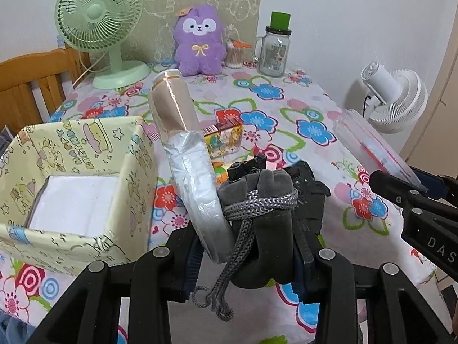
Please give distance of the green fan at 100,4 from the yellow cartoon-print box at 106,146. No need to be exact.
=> ~13 in
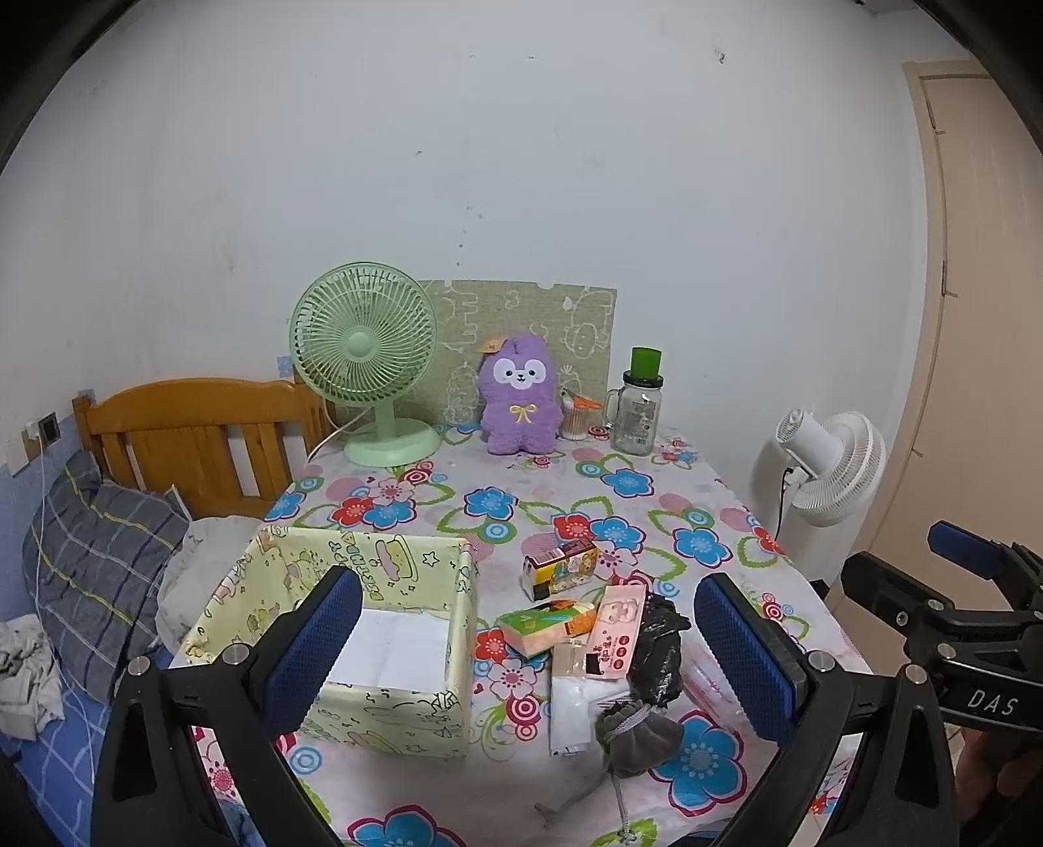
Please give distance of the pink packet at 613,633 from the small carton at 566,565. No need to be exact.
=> ~4 in
